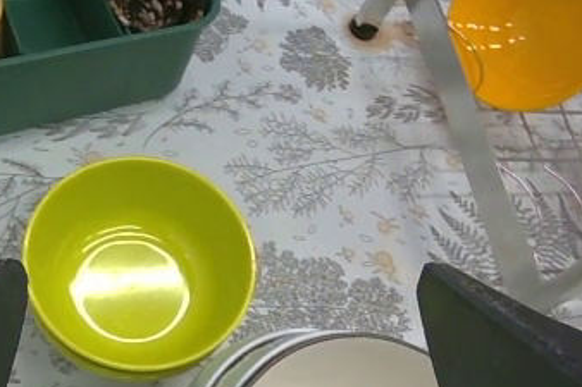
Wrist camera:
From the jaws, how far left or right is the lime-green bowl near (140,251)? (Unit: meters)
left 0.047 m
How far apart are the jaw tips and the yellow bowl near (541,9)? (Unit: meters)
0.409 m
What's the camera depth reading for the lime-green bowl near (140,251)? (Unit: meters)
0.368 m
